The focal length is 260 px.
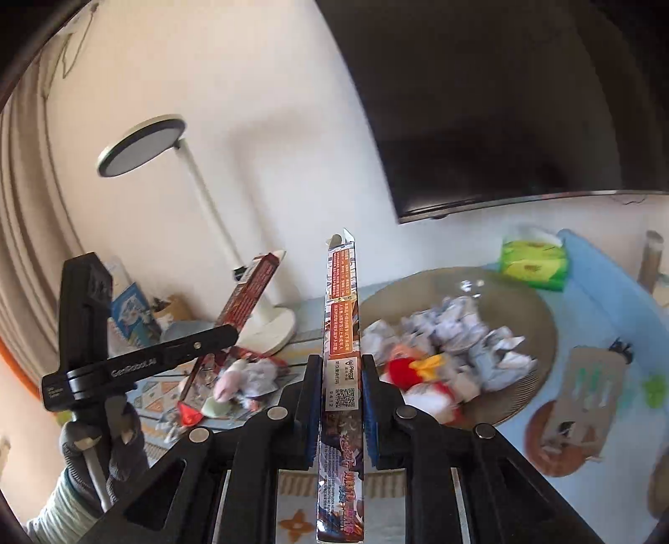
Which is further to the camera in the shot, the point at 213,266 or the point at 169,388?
the point at 213,266

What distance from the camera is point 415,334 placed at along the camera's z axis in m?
0.333

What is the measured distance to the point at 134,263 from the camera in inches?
23.70

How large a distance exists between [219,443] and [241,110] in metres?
0.523

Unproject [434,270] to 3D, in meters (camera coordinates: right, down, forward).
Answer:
(0.152, -0.040, 0.382)

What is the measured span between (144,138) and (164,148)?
0.345 ft

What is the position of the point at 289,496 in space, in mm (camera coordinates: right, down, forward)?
(-54, 228, 226)

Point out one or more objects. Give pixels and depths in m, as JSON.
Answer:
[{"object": "colourful printed box", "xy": [340, 318], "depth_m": 0.129}]

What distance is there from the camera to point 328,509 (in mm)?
74

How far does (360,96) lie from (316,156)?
160mm

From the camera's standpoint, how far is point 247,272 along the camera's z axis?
247 millimetres

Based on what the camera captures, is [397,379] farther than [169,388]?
No

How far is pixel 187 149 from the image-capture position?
35.7 centimetres

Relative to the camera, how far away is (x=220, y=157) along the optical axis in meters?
0.427

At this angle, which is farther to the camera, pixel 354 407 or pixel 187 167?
pixel 187 167

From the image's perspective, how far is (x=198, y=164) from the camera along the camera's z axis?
0.435m

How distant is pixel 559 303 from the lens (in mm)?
312

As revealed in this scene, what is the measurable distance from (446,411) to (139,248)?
0.801 metres
